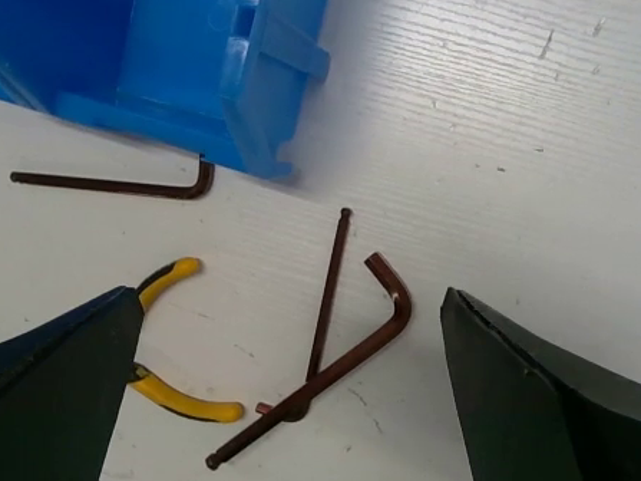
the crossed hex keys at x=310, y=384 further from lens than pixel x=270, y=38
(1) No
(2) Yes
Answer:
2
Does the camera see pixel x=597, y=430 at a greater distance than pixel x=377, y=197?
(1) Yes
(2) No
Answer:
2
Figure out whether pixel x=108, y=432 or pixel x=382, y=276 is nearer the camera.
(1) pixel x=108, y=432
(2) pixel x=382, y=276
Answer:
1
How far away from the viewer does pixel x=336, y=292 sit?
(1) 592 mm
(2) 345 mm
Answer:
2
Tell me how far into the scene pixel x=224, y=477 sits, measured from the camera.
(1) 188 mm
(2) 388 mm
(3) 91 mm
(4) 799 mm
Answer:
2
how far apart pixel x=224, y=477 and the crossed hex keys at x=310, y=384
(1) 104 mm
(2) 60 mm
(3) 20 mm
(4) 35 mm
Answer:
1
